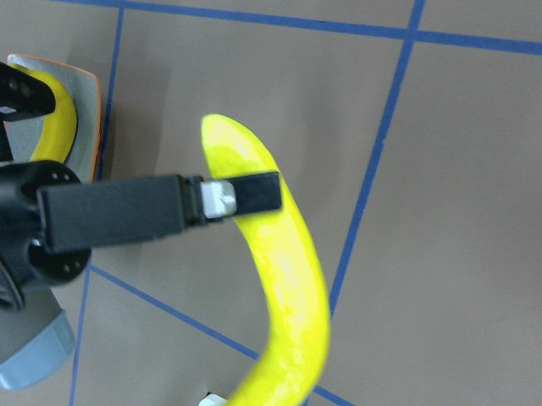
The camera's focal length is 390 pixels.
- the spot at pixel column 296, row 271 distance from viewpoint (metres): 0.227
- the spot at pixel column 194, row 248 distance from viewpoint (metres): 0.523
- the spot at pixel column 228, row 64 distance from viewpoint (metres): 0.472
- the spot at pixel column 229, row 187 distance from viewpoint (metres): 0.192
- the spot at pixel column 458, row 242 distance from viewpoint (metres): 0.372
- the spot at pixel column 479, row 167 distance from viewpoint (metres): 0.358
